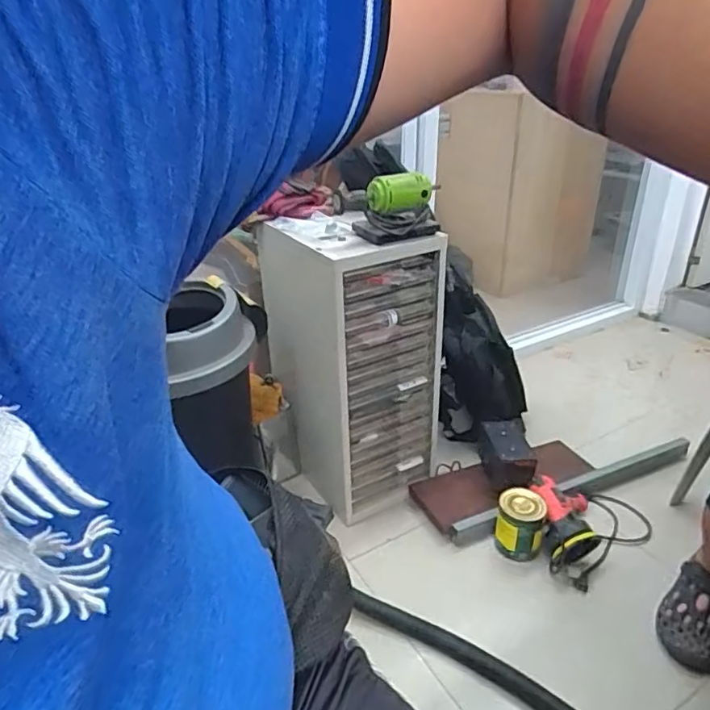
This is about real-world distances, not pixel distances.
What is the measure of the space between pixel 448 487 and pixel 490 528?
15.0cm

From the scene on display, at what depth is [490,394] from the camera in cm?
166.8

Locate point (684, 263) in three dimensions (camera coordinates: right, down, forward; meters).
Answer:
(1.403, -0.390, 2.416)

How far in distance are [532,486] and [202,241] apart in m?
1.280

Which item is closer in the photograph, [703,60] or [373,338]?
[703,60]

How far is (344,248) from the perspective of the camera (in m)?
1.172

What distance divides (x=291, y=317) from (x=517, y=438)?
678 millimetres

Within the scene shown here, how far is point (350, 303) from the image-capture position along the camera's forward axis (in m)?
1.172

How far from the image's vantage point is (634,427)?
1.828 meters

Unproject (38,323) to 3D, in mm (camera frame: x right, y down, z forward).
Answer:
(-91, -9, 163)

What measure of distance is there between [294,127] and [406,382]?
1.159 metres

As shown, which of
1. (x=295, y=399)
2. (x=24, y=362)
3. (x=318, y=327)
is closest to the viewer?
(x=24, y=362)

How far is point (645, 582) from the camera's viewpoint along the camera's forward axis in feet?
4.139

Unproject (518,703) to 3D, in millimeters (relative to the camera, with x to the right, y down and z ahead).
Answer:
(295, 631, 1026)

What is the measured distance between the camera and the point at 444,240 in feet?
3.953

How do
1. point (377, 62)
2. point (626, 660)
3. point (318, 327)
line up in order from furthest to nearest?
point (318, 327), point (626, 660), point (377, 62)

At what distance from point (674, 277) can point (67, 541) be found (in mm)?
2689

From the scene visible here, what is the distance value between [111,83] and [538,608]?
4.359 ft

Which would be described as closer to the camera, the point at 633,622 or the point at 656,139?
the point at 656,139

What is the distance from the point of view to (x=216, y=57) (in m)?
0.173

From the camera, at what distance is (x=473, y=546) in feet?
4.443

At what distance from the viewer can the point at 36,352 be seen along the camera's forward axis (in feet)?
0.540
